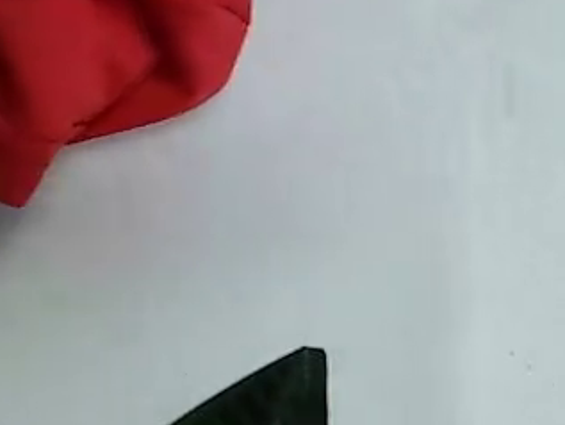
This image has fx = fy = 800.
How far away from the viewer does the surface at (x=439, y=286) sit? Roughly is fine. Maybe 24 centimeters.
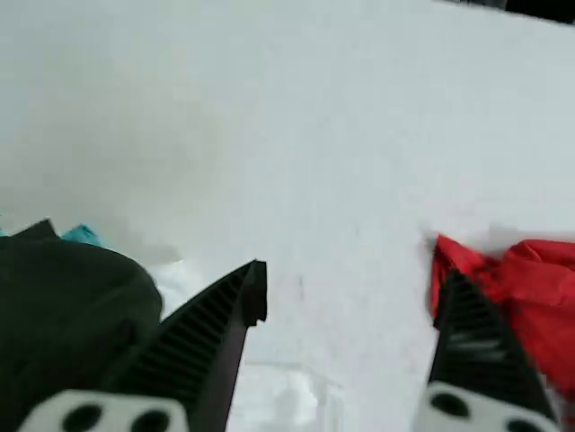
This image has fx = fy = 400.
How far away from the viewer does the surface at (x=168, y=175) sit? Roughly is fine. Maybe 35 centimeters.
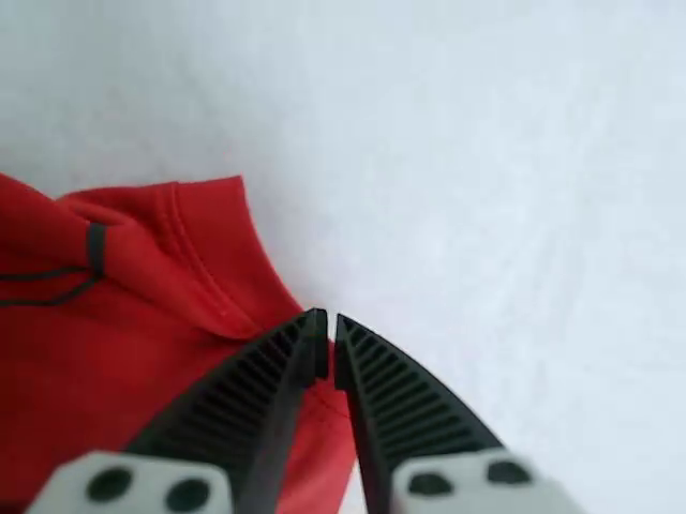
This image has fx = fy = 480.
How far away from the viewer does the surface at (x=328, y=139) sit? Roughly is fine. Maybe 15 centimeters.
